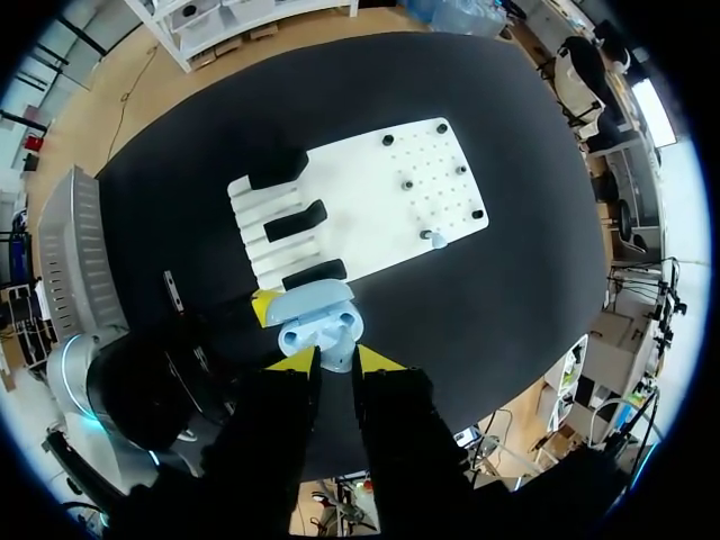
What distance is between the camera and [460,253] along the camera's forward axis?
27.5cm

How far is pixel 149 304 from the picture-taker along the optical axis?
0.255 m

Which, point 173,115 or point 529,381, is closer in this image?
point 173,115

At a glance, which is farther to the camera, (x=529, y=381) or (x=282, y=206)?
(x=529, y=381)

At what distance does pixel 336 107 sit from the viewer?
25.6 centimetres

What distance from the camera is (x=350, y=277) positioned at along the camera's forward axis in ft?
0.867

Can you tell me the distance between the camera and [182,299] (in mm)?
258

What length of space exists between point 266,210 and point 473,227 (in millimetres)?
251

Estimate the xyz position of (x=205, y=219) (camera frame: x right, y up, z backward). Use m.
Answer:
(-0.173, 0.053, -0.255)

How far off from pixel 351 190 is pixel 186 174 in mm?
222

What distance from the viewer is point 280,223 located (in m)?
0.233

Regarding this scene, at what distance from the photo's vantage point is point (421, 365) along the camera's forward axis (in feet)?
0.923

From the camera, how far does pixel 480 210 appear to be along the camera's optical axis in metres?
0.259

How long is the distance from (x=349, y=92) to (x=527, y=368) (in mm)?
516

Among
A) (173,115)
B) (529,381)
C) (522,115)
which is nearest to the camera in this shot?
(173,115)

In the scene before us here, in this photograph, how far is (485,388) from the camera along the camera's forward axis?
291mm

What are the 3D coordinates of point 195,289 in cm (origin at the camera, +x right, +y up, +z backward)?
(-19.1, -3.5, -25.9)

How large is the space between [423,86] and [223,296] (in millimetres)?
393

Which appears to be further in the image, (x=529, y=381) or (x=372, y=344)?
(x=529, y=381)

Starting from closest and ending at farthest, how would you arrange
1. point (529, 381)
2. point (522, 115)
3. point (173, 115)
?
point (173, 115) → point (522, 115) → point (529, 381)

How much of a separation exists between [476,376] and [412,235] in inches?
9.28

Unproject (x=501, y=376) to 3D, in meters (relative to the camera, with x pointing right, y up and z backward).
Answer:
(0.251, -0.184, -0.292)

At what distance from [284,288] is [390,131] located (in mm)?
227
